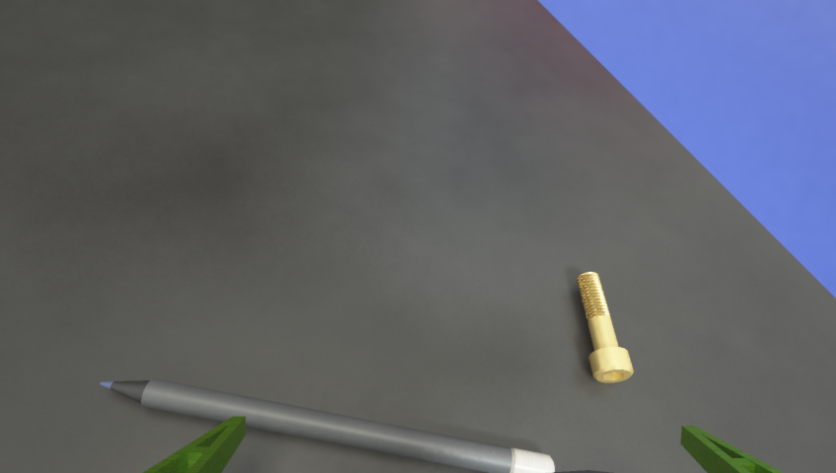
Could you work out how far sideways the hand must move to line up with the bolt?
0.052 m to the right.

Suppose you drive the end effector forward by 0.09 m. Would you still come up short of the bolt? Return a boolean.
False

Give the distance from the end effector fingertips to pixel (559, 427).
0.059 m.

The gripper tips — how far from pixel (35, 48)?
0.246 m.

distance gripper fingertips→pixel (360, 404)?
0.047 m.

